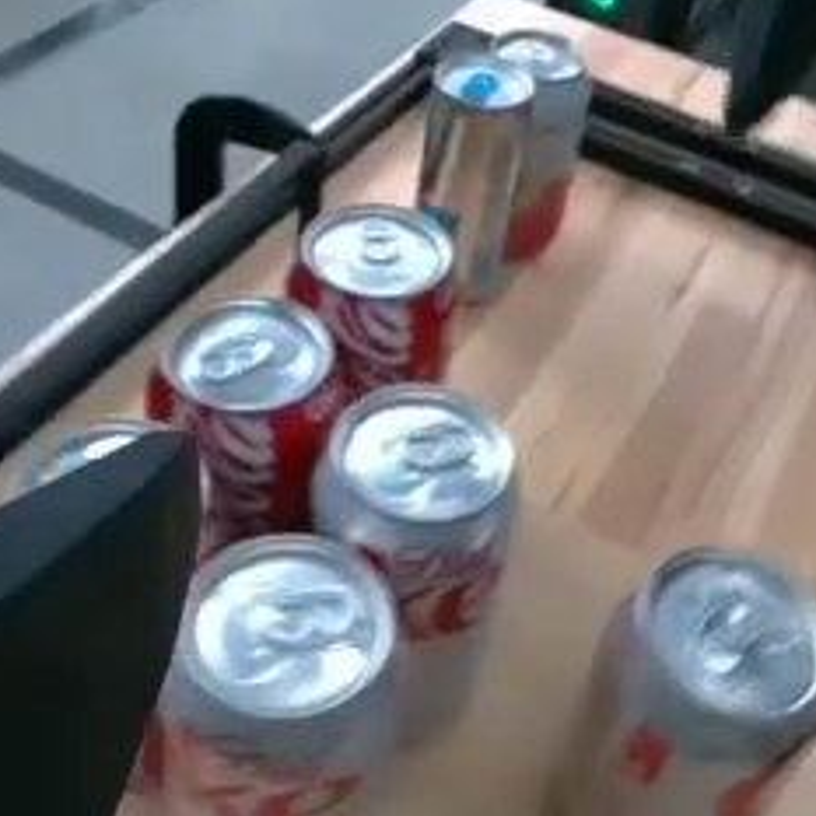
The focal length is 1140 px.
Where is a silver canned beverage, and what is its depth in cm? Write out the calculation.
Position in the image: (485, 89)
Edge pixels: (423, 170), (520, 182)
Span in the image = √((520 - 423)² + (182 - 170)²) = 98 px
Real span ≈ 5.3 cm
Distance = focal length × real span / span in the image = 1140 × 5.3 / 98 = 61.7 cm
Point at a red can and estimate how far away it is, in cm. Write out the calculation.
Position in the image: (376, 257)
Edge pixels: (313, 309), (451, 282)
Span in the image = √((451 - 313)² + (309 - 282)²) = 141 px
Real span ≈ 5.0 cm
Distance = focal length × real span / span in the image = 1140 × 5.0 / 141 = 40.4 cm
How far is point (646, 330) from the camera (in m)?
0.664
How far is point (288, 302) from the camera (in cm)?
38.8
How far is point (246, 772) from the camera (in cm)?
28.4
